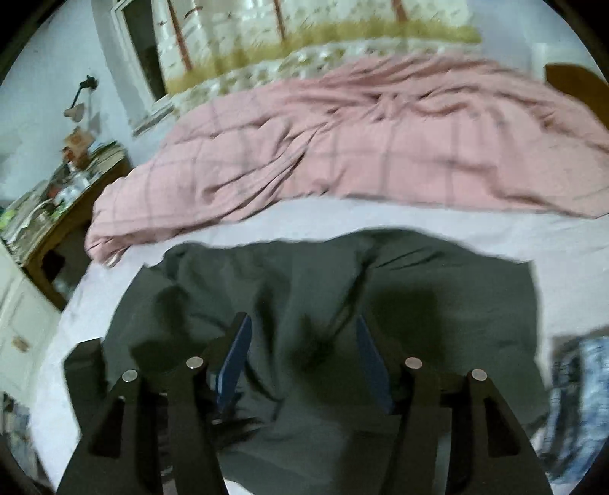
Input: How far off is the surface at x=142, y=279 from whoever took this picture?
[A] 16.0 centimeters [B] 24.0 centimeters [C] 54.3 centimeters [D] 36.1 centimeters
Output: D
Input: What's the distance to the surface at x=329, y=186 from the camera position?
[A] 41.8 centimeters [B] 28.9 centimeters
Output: A
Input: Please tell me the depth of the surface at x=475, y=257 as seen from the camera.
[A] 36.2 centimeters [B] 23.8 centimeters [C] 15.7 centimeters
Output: B
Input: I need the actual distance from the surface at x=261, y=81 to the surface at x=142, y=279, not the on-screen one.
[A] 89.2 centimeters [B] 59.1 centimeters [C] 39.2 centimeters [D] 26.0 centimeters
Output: A
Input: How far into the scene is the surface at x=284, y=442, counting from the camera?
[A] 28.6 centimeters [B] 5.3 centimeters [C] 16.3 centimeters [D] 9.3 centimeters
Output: C
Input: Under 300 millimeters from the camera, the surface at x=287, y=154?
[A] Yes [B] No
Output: B
